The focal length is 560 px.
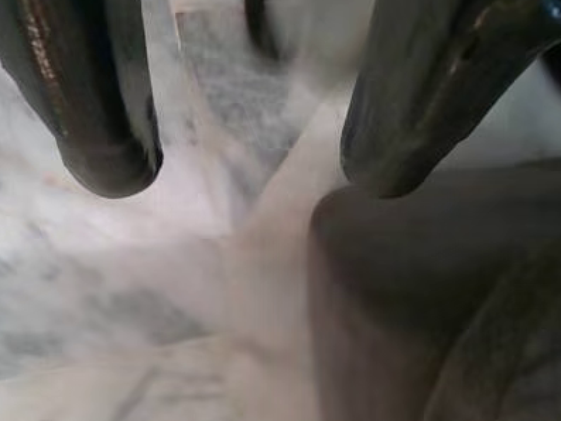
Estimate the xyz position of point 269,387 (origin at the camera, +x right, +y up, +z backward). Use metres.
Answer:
(-0.014, -0.205, -0.647)

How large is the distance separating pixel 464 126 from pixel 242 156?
53.6cm

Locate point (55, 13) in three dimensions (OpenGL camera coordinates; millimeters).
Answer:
(-23, 20, -55)

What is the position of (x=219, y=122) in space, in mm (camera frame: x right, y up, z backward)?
(-66, 94, -599)

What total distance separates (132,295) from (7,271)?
0.453 ft

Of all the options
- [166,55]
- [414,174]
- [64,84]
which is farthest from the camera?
[166,55]

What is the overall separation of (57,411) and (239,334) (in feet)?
0.741

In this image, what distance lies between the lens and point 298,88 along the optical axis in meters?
0.602

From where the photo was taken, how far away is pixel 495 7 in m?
0.059

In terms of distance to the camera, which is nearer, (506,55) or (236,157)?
(506,55)

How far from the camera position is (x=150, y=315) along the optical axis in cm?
62.0

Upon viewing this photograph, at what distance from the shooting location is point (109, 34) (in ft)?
0.195

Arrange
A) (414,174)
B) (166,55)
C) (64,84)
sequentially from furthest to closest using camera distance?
(166,55)
(414,174)
(64,84)

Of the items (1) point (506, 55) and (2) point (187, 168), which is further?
(2) point (187, 168)

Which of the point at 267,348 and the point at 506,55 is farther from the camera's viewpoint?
the point at 267,348

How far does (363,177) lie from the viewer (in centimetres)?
10.1

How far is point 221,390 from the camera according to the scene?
640mm

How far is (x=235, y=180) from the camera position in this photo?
2.000ft

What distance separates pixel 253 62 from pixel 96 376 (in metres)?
0.389

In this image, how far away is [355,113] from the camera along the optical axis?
0.321 feet

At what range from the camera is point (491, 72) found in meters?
0.066

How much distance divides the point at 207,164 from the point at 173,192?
0.048m

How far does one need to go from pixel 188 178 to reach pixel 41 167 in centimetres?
15.8
